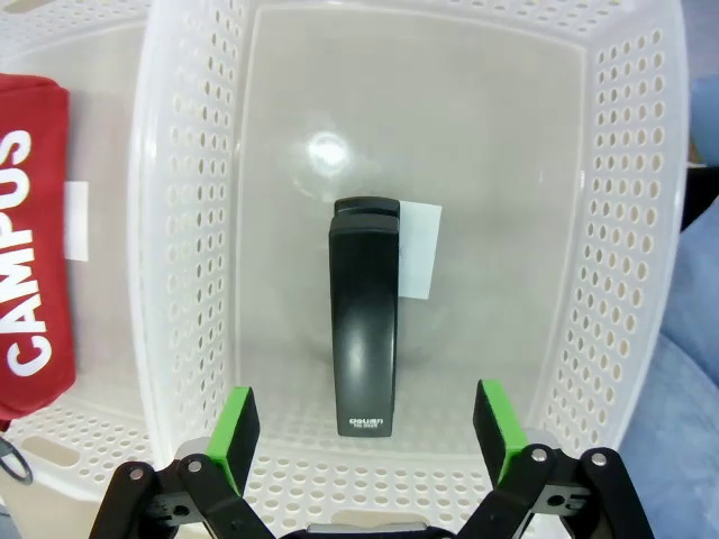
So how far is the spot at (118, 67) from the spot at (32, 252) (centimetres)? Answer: That's roughly 12.2 centimeters.
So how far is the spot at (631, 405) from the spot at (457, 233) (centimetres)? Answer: That's roughly 12.3 centimeters.
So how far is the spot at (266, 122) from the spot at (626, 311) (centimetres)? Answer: That's roughly 19.9 centimeters.
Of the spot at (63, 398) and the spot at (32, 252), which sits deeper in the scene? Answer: The spot at (63, 398) is the farther one.
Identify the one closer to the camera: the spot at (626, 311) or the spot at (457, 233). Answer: That's the spot at (626, 311).
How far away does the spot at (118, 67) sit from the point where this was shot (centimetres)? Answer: Roughly 18.9 centimeters.
